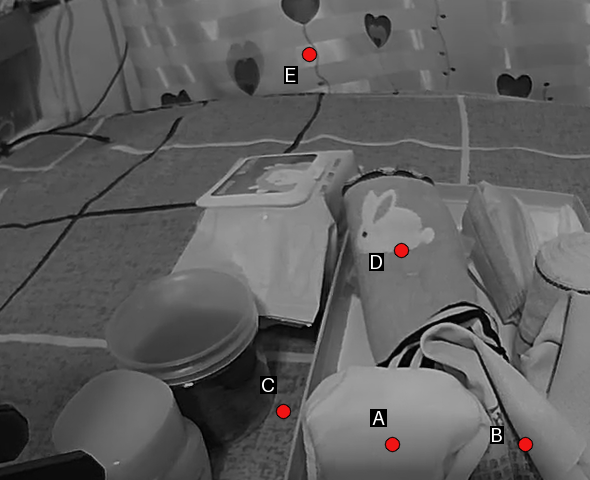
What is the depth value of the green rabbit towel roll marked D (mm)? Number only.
255
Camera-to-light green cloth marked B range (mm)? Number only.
156
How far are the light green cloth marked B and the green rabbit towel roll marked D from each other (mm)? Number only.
116
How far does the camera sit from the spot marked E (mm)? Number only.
639
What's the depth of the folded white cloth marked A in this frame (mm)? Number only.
159
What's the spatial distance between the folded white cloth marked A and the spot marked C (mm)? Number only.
88
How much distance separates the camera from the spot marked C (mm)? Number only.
239
